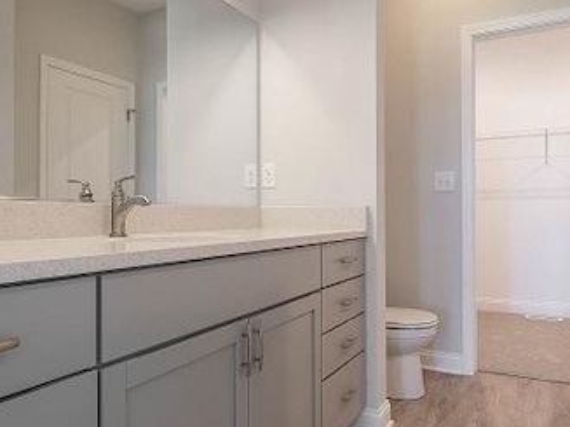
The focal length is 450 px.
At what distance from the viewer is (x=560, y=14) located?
229 cm

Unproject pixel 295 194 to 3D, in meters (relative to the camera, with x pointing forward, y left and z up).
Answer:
(2.04, -0.05, 0.09)

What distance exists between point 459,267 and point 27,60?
2.22m

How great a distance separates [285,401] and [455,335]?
156cm

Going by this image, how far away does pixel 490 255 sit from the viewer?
3.96 m

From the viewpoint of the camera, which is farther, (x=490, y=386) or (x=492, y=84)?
(x=492, y=84)

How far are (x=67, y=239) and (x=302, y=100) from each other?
1146 mm

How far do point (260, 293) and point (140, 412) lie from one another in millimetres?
437

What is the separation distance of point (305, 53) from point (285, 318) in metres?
1.23

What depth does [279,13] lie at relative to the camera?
6.81ft

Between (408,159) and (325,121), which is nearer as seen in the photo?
(325,121)

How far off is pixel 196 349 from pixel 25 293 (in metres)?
0.40

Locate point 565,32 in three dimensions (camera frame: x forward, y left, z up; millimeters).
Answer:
(3445, -2238, 1444)

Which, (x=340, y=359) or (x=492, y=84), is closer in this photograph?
(x=340, y=359)

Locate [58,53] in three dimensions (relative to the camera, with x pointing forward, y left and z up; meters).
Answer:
(1.40, 0.69, 0.49)

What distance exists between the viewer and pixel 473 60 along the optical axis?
2.52 meters

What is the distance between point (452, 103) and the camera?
98.7 inches

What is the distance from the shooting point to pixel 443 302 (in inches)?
101

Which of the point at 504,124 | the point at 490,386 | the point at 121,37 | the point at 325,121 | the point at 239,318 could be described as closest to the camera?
the point at 239,318

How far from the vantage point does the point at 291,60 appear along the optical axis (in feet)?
6.68

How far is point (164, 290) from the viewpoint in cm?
92

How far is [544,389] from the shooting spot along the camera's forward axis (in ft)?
7.48

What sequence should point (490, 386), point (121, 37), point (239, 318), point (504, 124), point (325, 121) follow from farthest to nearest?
point (504, 124) > point (490, 386) > point (325, 121) > point (121, 37) > point (239, 318)
